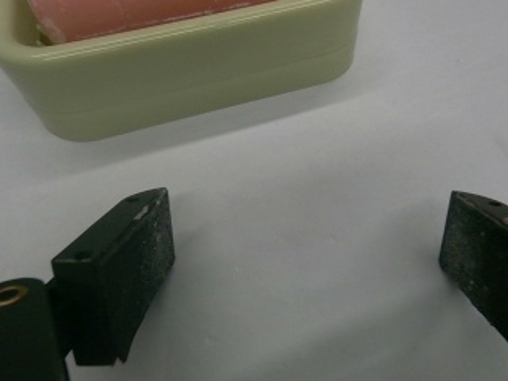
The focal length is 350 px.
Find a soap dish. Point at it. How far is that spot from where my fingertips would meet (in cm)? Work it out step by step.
Where the fingertips would meet: at (302, 213), depth: about 11.4 cm
Soap dish: at (115, 83), depth: about 10.6 cm
Ahead = object depth - fingertip depth = 10.6 - 11.4 = -0.8 cm
Right of the fingertips: about -5.8 cm
Down from the fingertips: about -4.1 cm
Distance = sqrt(ahead^2 + right^2 + down^2) = sqrt((-0.8)^2 + (-5.8)^2 + (-4.1)^2) = 7.1 cm
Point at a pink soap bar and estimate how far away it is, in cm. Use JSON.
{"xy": [73, 19], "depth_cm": 9.7}
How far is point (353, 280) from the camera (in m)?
0.099
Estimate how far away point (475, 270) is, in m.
0.077
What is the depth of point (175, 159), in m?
0.118
